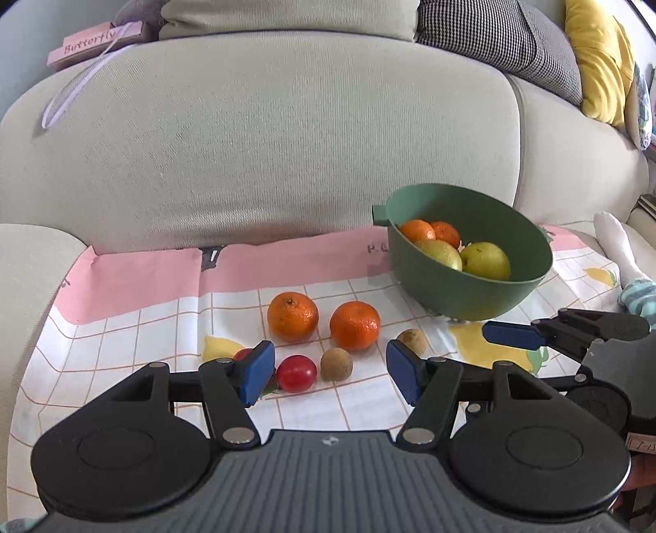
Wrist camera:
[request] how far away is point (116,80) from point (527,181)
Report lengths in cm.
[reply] 72.6 centimeters
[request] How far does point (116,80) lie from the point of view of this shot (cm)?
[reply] 27.5 centimeters
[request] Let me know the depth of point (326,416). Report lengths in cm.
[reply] 22.4 centimeters
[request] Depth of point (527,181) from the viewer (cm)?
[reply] 50.0 centimeters
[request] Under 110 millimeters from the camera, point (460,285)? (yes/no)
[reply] no
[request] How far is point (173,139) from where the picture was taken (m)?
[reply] 0.326 meters
